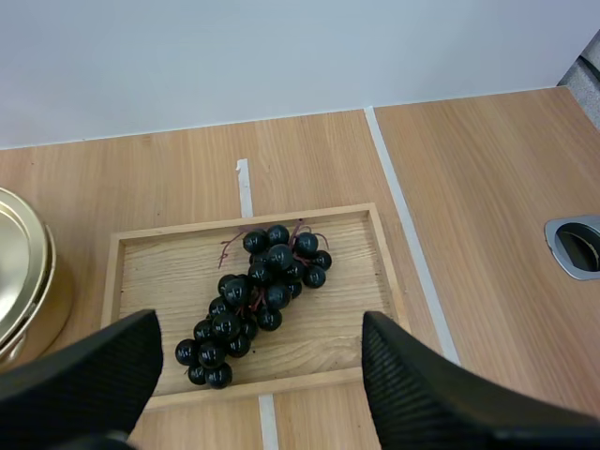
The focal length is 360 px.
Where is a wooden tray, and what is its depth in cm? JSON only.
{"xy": [163, 271], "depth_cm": 34.8}
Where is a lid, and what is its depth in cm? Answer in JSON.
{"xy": [23, 243], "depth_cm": 29.5}
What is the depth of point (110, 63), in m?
0.353
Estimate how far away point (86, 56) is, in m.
0.344
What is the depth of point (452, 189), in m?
0.400
